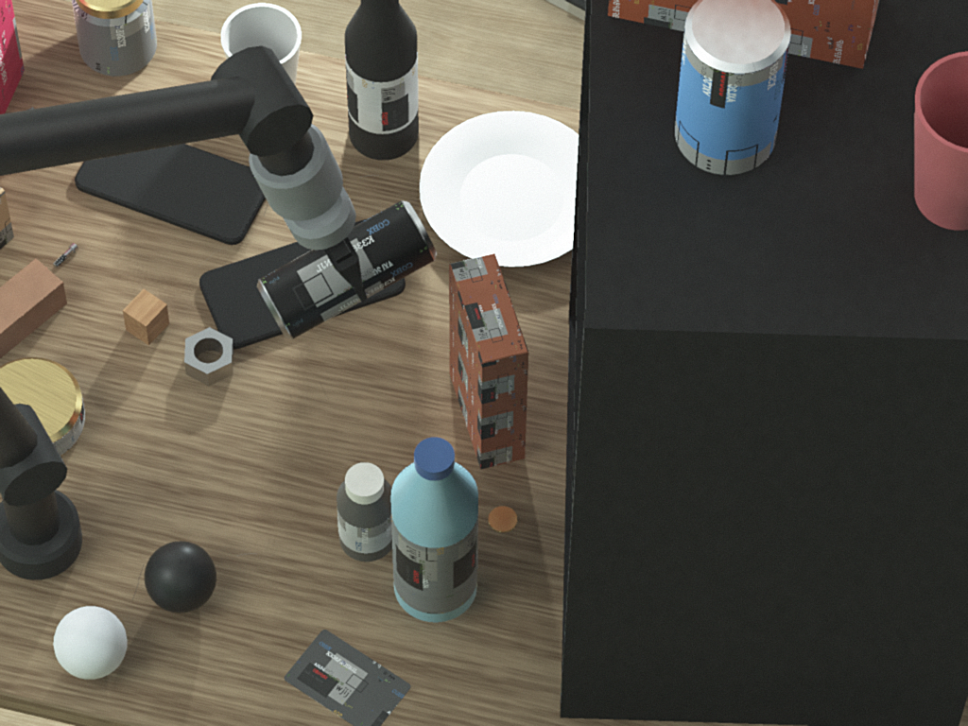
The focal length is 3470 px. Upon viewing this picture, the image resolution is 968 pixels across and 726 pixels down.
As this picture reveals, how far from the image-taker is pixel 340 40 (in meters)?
3.997

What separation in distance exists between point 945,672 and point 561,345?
458 mm

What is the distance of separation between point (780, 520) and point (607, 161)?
0.309 metres

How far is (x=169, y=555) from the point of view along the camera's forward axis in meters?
2.698

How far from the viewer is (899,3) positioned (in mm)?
2318

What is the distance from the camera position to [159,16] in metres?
4.012

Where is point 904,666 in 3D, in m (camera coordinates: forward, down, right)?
(2.594, 0.228, 0.315)

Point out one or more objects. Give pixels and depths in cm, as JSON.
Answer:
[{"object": "ball", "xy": [180, 577], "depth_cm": 269.1}, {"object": "nut", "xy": [205, 344], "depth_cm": 284.8}]

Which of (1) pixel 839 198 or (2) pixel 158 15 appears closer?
(1) pixel 839 198

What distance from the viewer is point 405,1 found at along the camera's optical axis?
13.209ft

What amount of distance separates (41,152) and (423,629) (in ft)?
1.947

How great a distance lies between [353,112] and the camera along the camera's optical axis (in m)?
2.915

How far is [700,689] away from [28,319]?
64.3 cm

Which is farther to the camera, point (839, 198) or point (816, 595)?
point (816, 595)

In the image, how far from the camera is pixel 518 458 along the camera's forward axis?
2.804m

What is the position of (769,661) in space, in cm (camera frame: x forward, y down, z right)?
(259.3, 22.3, 21.3)

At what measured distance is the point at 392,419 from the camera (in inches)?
111.25
